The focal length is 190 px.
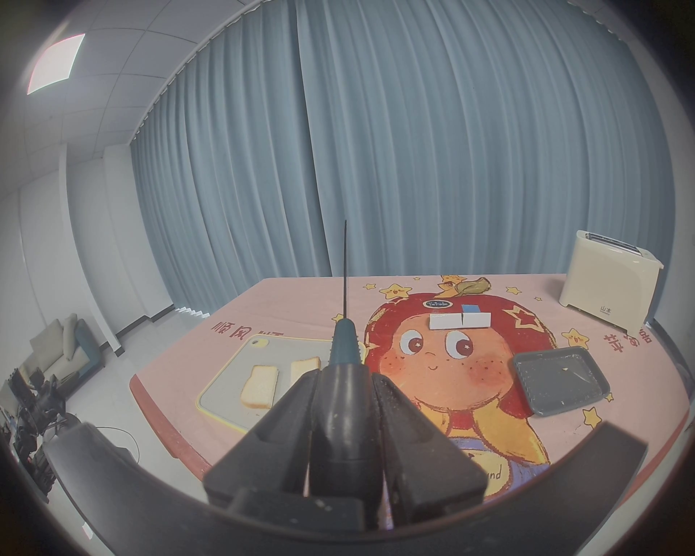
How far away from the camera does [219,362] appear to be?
31.6 centimetres

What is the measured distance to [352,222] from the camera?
1047 mm

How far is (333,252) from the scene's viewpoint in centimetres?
110.6

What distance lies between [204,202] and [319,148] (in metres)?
1.19

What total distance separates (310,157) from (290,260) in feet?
2.25

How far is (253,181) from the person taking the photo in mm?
1108

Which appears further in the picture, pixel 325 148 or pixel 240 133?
pixel 240 133

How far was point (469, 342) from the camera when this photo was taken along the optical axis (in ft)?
0.91

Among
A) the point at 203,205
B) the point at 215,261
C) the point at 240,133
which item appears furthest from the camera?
the point at 215,261

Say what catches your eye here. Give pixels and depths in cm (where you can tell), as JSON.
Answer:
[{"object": "knife", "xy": [345, 347]}, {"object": "toaster", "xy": [612, 281]}, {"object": "bread", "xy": [260, 385], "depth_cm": 24.6}, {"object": "dark grey plate", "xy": [559, 369]}]

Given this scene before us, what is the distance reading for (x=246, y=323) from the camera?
0.44 meters

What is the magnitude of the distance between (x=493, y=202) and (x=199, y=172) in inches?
84.47

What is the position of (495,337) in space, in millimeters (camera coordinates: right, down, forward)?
(260, 103, 271)

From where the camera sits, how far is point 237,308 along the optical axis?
1.721 feet

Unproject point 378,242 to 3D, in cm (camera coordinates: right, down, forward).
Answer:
(18.0, -20.9, 107.8)

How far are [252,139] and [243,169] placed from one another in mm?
234

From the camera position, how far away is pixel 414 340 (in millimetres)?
312

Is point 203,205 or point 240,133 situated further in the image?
point 203,205
